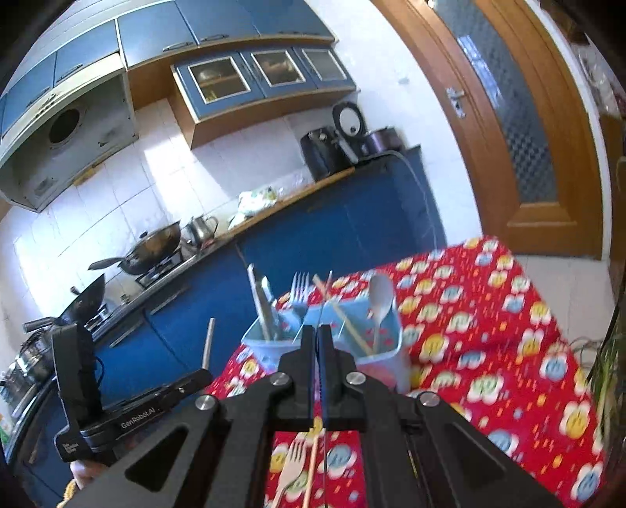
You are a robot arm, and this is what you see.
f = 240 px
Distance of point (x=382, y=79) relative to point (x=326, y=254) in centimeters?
122 centimetres
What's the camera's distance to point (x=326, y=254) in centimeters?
95 centimetres
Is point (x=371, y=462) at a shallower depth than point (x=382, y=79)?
Yes
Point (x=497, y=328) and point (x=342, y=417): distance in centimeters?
28 centimetres
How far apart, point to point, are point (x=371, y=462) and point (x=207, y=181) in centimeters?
135 centimetres
